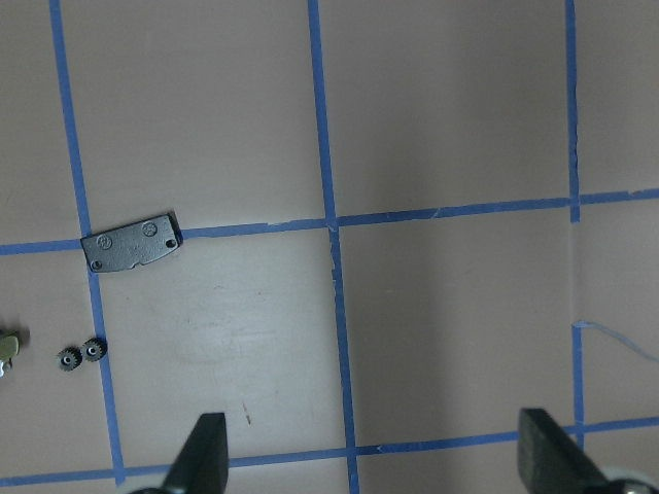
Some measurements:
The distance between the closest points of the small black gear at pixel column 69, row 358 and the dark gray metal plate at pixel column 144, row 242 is 0.08 meters.
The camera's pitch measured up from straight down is 6 degrees.
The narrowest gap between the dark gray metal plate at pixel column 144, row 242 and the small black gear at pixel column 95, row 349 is 0.07 meters.
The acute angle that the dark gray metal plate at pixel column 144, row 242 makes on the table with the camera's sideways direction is 17 degrees.
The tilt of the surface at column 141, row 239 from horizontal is 1 degree.
